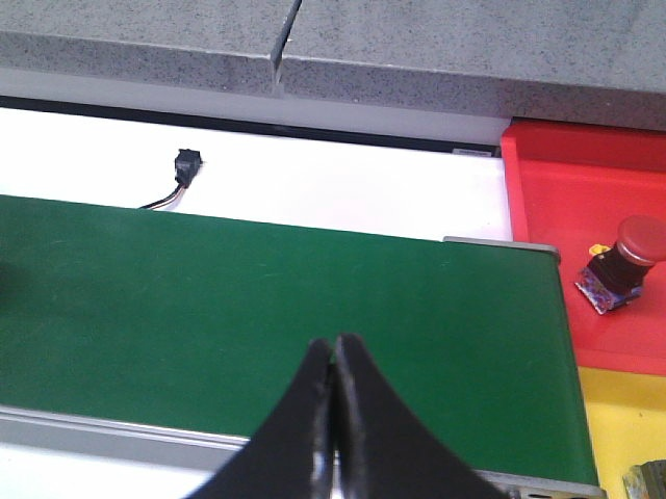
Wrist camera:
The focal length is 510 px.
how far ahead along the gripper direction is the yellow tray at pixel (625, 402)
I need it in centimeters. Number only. 19.1
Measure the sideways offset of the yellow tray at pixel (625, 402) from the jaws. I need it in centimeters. 19.5 to the right
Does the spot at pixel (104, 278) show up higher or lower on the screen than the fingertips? higher
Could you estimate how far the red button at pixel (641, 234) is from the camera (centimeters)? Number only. 35.1
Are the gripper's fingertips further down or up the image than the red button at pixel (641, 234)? down
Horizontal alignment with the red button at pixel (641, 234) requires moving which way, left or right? right
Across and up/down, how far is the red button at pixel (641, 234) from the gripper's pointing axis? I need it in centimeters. 20.7 to the right, 5.0 down
